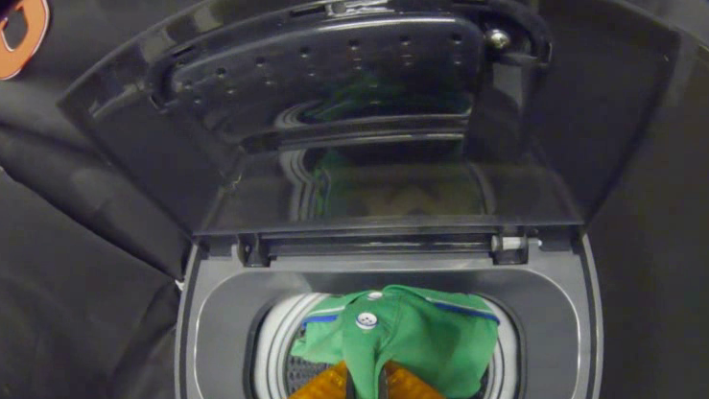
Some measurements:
The distance from the camera to point 156,388 is 741 mm.
The actual distance between point 107,240 and point 134,375 is close to 541 mm.
Point 133,371 sits 674 mm from the camera.
In terms of distance to the camera, between point 107,240 and point 148,302 the larger belongs to point 148,302.
